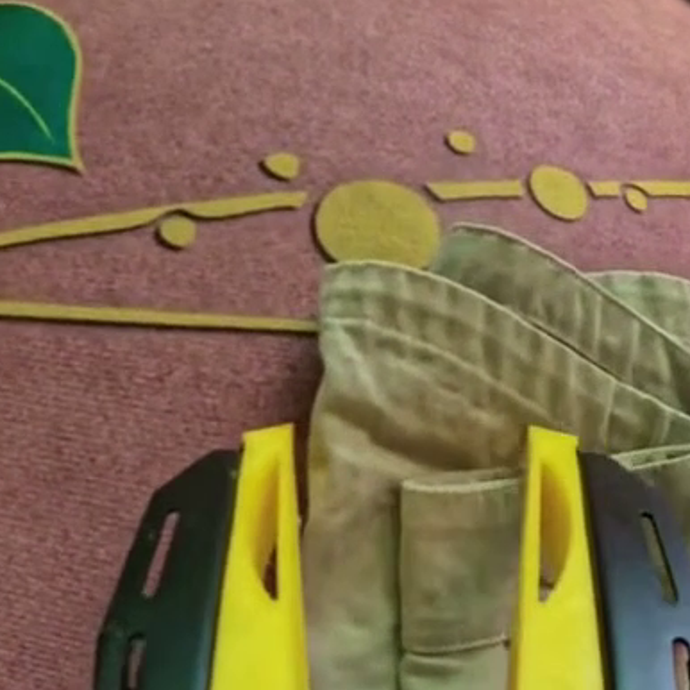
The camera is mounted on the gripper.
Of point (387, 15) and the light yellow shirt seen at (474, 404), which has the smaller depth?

light yellow shirt seen at (474, 404)

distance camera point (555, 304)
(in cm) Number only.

17.4

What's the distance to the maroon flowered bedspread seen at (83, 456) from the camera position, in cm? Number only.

16.7

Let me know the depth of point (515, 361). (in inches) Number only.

6.4

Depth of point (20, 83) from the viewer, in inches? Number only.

8.8

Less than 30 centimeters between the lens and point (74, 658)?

yes

